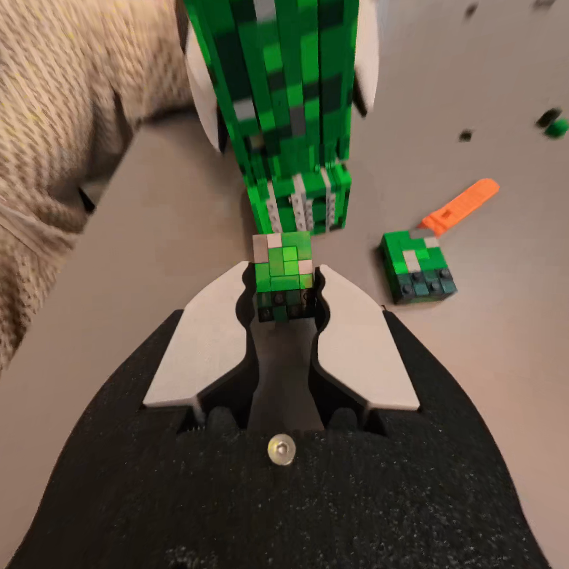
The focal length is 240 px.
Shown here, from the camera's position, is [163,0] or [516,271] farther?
[163,0]

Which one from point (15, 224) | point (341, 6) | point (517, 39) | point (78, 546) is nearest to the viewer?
point (78, 546)

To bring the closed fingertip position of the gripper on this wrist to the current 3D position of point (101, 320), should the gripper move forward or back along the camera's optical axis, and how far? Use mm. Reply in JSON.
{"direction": "forward", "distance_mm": 47}

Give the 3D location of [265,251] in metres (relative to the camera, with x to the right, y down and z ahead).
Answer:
(-0.010, -0.018, 0.131)

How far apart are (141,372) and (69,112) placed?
318mm

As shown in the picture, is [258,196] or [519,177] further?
[519,177]

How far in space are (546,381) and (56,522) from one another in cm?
20.5

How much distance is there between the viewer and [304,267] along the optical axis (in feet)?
0.425

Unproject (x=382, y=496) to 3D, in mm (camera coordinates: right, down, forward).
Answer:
(18, 38, 43)

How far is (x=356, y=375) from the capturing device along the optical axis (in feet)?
0.225

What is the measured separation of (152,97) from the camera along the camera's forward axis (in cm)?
25.8

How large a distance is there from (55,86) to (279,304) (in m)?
0.313

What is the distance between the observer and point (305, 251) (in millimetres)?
130

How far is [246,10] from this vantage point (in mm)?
90

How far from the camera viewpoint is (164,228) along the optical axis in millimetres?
221

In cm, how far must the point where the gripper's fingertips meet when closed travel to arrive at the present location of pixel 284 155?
6.8

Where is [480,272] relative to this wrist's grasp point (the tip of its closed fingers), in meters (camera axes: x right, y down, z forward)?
(0.132, 0.002, 0.018)

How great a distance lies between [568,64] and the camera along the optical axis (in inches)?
9.05

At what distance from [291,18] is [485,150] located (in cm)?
20.1

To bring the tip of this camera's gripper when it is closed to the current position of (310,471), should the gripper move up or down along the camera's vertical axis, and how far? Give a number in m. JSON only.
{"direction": "down", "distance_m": 0.046}

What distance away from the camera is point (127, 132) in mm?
317

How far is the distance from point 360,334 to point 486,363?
112mm

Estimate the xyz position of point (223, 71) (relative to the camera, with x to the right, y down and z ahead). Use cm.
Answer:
(-2.7, -9.4, 10.5)

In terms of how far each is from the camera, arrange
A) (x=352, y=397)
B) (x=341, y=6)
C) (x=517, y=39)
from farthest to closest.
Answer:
(x=517, y=39), (x=341, y=6), (x=352, y=397)

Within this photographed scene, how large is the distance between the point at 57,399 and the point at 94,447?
0.170 metres

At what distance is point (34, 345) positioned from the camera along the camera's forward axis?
0.189 meters

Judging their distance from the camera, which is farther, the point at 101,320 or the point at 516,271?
the point at 101,320
